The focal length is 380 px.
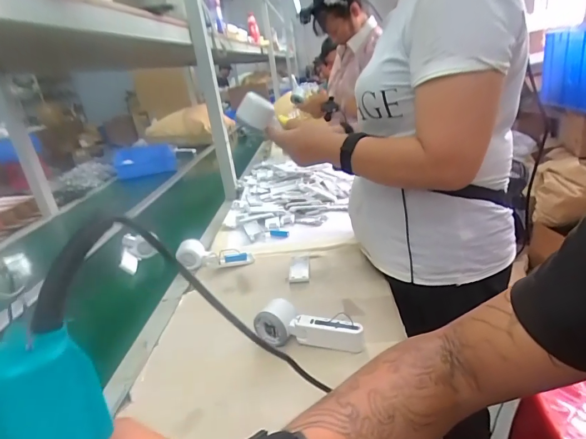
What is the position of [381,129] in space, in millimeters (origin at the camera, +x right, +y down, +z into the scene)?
(150, -152, 649)

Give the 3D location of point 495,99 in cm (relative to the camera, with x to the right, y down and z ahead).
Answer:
(25.6, -15.2, 48.7)

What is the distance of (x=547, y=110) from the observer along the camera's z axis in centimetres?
239.7

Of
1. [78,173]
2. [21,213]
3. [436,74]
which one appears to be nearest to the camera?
[436,74]

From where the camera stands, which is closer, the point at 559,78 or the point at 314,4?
the point at 314,4

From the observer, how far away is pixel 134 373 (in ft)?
1.868

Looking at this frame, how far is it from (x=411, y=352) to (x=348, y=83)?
1.473 meters

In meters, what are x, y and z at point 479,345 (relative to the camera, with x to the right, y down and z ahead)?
(0.157, 0.106, 0.324)

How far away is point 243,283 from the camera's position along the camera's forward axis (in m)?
0.767

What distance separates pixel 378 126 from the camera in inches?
25.65

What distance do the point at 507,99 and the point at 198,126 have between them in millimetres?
1997

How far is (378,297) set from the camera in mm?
670

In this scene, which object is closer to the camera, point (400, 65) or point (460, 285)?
point (400, 65)

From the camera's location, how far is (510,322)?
30.5 centimetres

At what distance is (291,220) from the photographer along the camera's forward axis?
1.003m

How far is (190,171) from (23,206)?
33.04 inches

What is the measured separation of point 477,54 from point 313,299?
0.440 metres

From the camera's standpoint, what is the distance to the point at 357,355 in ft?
1.793

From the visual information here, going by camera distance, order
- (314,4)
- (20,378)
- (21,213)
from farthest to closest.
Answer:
(314,4) → (21,213) → (20,378)

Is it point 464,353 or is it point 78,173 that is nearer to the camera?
point 464,353

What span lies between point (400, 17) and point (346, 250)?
18.19 inches

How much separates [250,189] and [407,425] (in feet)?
3.099

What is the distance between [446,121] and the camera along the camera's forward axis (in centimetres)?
49.9
